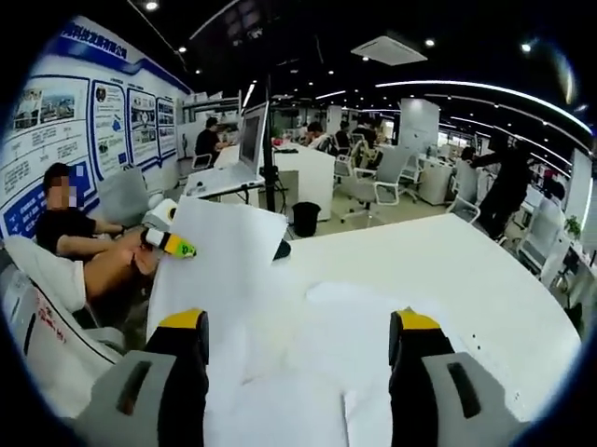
Along the viewing direction, how far away is the surface at (371,350), in centimeters? Reply in plain English.
Answer: 26.5 cm from the camera.
the surface at (392,101) or the surface at (341,168) nearer to camera
Reply in plain English.
Answer: Looks like the surface at (341,168).
Which sits in front relative to the camera, the surface at (369,303) or the surface at (340,364)? Reply in plain English.
Answer: The surface at (340,364) sits closer.
Distance, the surface at (196,345) to the surface at (341,168), in centimeters? Reply in plain English.
Answer: Somewhere around 298.0 cm.
Which of these is closer to the viewer: the surface at (432,136) or the surface at (196,345)? Reply in plain English.
Answer: The surface at (196,345) is nearer.
How far apart, point to point, are the surface at (340,364) and the surface at (432,136), in centimeters? Reply in plain English.
Answer: roughly 586.7 cm
